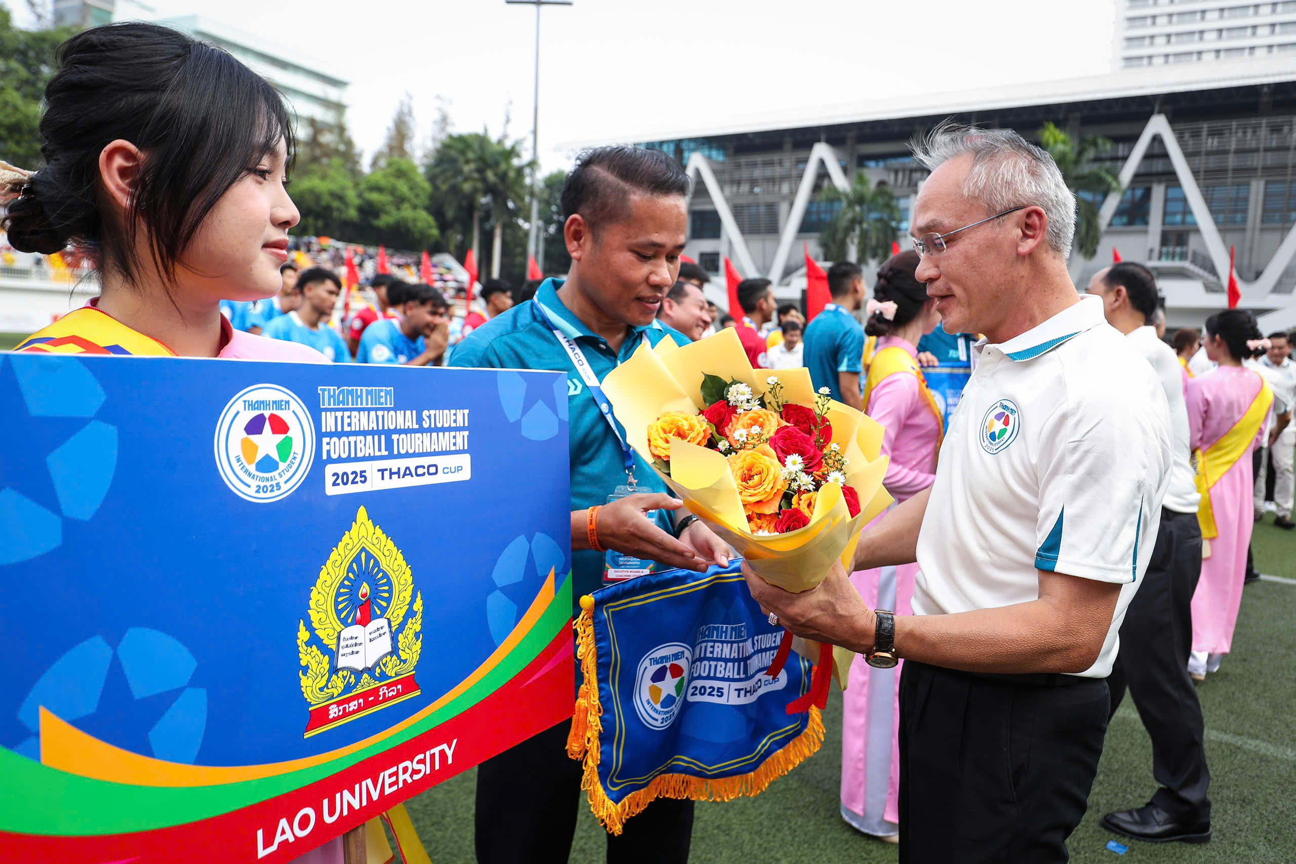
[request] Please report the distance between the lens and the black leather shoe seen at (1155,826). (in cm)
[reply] 231.3 centimetres
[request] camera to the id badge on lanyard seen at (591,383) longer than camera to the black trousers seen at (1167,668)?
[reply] No
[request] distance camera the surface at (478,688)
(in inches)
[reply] 44.7 inches
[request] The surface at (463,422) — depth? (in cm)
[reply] 111.1 centimetres
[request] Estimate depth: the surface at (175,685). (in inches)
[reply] 35.3 inches
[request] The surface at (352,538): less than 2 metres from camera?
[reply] Yes
